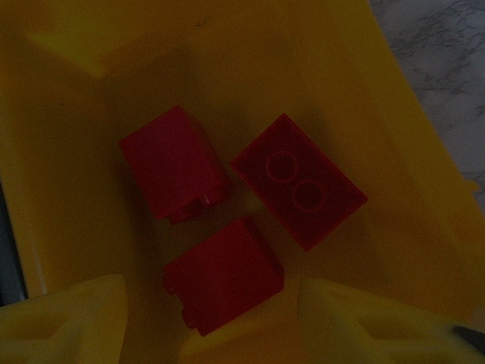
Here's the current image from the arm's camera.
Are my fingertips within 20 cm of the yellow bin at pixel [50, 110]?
Yes.

